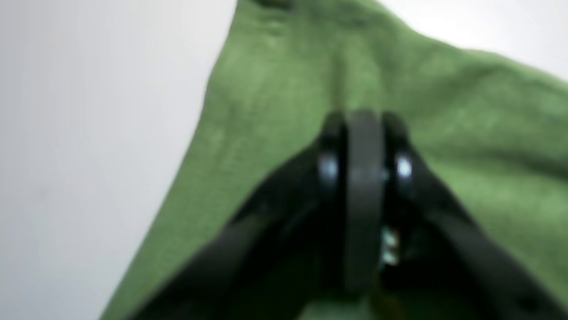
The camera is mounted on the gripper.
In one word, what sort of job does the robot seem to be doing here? Folding
Quick one: depth of pixel (557,161)? 120 millimetres
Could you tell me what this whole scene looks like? A piece of green fabric is spread over a pale, whitish surface. A dark, blurry gripper reaches in from the bottom of the view and sits over the cloth. The fabric has soft wrinkles, especially near the gripper's tip.
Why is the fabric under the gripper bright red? It isn't red; the fabric is green.
Pixel (215,304) — depth? 63 millimetres
Which is nearer to us in this shot, the t-shirt @ (548,177) or pixel (47,94)? the t-shirt @ (548,177)
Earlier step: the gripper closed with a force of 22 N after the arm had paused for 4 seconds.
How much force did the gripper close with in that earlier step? 22 N
I want to know how far pixel (259,84) is from the camera. 148 millimetres
